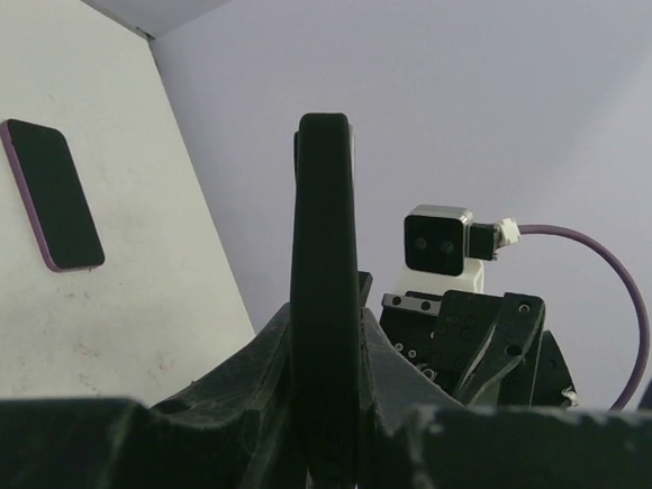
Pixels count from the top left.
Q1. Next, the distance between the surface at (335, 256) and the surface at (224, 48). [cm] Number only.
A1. 83.7

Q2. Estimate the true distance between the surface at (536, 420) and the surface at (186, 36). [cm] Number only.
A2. 93.4

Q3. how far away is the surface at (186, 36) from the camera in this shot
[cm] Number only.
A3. 85.2

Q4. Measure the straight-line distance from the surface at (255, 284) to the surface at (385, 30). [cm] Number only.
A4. 46.7

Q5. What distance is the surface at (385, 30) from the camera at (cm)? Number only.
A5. 78.5

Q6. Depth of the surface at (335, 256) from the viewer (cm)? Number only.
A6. 9.0

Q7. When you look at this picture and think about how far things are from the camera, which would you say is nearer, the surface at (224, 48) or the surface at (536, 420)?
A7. surface at (536, 420)

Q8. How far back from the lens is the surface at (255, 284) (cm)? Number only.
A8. 83.7

